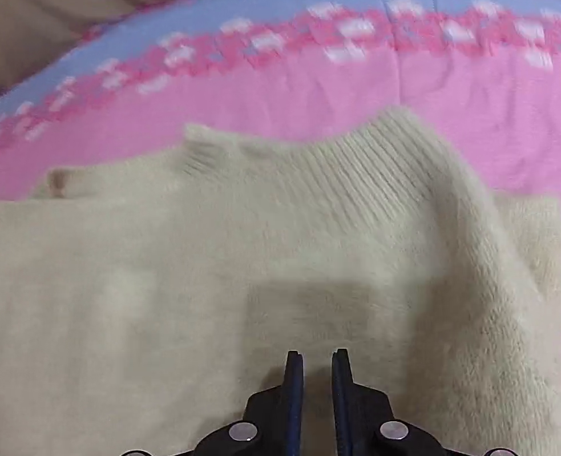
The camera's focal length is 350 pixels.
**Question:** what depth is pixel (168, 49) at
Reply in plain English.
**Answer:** Pixel (168, 49) lies at roughly 0.377 meters from the camera.

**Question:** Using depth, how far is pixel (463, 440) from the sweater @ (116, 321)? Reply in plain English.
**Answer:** Going straight from pixel (463, 440) to the sweater @ (116, 321) covers 0.153 meters.

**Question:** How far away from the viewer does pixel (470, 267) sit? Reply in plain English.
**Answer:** From where the picture was taken, pixel (470, 267) is about 0.109 meters away.

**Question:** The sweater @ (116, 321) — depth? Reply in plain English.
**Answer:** As far as I can tell, the sweater @ (116, 321) is 0.153 meters from the camera.

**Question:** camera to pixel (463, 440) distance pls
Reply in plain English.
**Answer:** As far as I can tell, pixel (463, 440) is 0.079 meters from the camera.

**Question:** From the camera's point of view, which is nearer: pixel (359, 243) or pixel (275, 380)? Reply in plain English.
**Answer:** Comparing pixel (359, 243) and pixel (275, 380), the smaller distance from the camera belongs to pixel (275, 380).

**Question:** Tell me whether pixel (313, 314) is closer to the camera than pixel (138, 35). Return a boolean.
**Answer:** True

